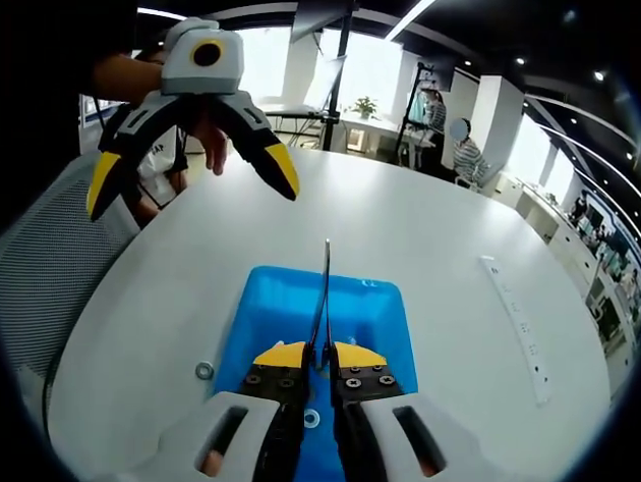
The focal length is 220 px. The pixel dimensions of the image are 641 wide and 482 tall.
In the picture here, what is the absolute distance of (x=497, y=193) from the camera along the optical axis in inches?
115.95

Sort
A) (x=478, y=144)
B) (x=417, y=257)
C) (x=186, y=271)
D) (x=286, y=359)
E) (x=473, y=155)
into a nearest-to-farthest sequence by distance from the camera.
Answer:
1. (x=286, y=359)
2. (x=186, y=271)
3. (x=417, y=257)
4. (x=473, y=155)
5. (x=478, y=144)

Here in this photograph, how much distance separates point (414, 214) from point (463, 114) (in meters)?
4.19

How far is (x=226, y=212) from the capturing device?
310 mm

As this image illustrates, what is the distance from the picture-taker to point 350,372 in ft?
0.25

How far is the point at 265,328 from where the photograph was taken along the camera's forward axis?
17.4 cm

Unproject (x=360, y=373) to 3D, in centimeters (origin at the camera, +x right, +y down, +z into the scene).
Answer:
(1.7, 5.4, 7.6)

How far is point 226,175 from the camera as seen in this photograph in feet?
1.37

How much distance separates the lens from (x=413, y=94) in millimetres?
1342

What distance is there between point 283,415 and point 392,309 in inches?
5.26

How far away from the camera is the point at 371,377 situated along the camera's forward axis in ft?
0.23

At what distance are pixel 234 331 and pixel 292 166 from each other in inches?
4.97

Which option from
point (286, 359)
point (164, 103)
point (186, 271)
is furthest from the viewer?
point (186, 271)

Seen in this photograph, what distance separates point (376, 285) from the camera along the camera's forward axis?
0.560ft

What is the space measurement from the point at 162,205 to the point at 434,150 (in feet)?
7.99

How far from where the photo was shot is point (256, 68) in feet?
8.58

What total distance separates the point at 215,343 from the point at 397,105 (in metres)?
4.14

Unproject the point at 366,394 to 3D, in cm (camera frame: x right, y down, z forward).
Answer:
(1.6, 5.4, 6.1)

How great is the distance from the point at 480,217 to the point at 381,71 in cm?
377.7

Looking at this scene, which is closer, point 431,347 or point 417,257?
point 431,347

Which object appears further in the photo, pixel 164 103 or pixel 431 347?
pixel 431 347

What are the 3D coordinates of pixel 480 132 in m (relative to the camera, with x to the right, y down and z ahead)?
(2.847, -1.958, 2.682)
